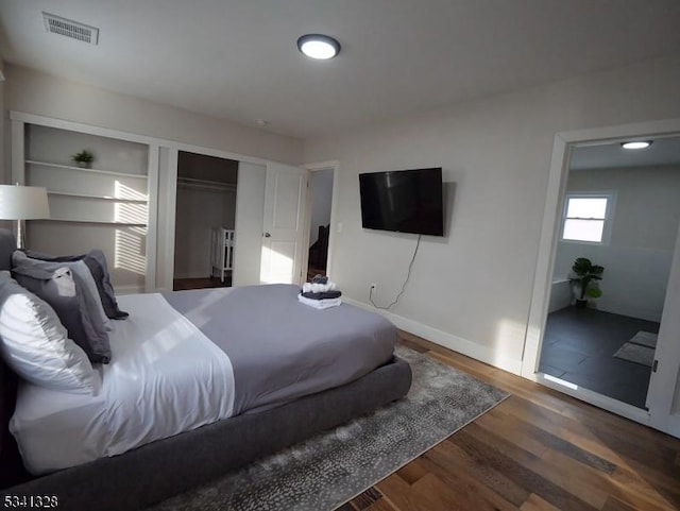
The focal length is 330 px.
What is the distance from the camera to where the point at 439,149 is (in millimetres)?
3506

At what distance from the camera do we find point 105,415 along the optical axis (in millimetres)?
1219

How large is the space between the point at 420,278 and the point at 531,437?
1889mm

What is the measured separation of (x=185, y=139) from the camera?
167 inches

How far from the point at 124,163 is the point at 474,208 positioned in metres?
4.16

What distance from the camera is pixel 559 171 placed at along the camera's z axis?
8.73 feet

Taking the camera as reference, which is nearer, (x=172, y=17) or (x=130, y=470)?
(x=130, y=470)

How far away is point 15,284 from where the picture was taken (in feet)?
4.31

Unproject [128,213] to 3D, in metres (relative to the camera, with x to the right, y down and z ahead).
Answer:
(-2.65, -0.53, 4.13)

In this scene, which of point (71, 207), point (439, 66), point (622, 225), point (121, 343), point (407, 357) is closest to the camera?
point (121, 343)

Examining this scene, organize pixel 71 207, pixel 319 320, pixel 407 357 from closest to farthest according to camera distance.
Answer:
pixel 319 320 < pixel 407 357 < pixel 71 207

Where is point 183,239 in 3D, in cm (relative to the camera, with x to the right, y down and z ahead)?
(-281, -29, 591)

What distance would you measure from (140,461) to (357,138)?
13.3ft

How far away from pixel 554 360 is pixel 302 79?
367 centimetres

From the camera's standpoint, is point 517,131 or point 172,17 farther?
point 517,131

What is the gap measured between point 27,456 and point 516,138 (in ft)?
11.9

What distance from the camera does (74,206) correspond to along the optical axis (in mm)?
3850

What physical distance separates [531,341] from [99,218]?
4.85m

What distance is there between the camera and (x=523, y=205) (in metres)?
2.89

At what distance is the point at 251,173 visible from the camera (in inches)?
191

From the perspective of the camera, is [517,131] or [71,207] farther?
[71,207]

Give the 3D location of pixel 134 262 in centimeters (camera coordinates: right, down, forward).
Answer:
(-265, 10, 425)

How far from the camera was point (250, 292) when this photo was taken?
110 inches
